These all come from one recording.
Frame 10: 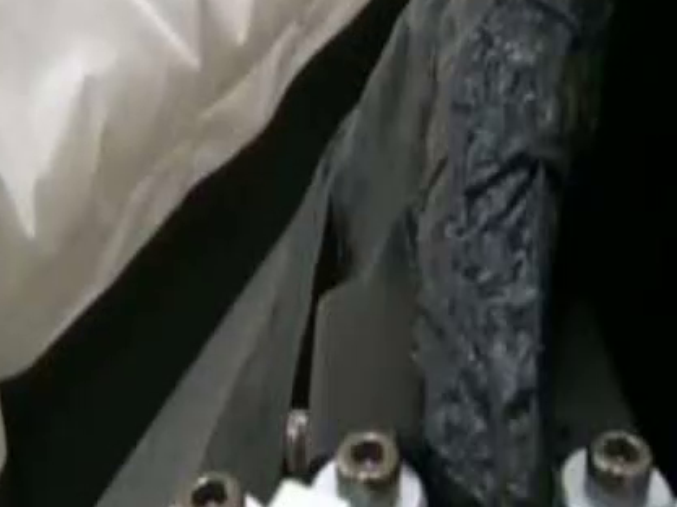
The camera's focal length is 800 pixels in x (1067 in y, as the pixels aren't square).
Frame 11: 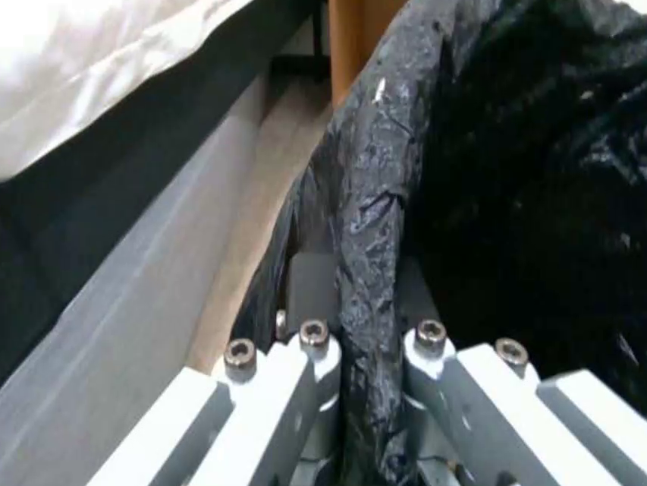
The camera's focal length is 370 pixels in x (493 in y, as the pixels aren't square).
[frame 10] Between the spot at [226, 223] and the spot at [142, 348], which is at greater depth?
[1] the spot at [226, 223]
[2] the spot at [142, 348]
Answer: [1]
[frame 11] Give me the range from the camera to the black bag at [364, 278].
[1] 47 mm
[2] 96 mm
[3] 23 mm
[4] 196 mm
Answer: [2]
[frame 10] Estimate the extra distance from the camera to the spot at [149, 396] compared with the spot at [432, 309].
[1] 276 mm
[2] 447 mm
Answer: [2]
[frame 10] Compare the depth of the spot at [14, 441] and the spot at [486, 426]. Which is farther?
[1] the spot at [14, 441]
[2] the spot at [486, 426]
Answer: [1]
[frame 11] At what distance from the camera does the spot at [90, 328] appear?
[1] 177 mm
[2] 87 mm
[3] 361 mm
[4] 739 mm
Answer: [3]
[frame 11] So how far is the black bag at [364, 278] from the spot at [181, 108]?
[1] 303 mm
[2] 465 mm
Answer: [2]
